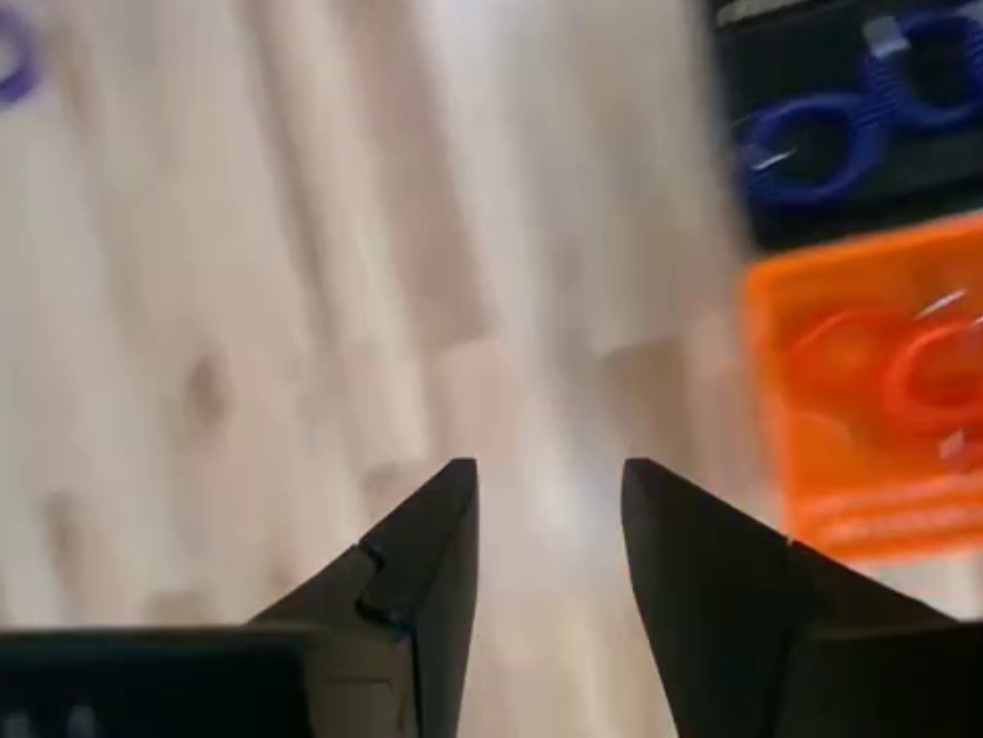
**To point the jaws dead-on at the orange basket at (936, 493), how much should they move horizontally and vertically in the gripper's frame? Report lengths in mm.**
right 169 mm; down 85 mm

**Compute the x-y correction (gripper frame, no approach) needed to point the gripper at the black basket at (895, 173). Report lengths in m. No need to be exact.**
right 0.15 m; up 0.04 m

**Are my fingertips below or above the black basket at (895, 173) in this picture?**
below

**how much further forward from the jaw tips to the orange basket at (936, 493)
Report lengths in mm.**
about 141 mm

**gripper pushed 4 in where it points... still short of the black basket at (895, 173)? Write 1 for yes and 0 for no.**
1

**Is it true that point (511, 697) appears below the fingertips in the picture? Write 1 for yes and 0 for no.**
1

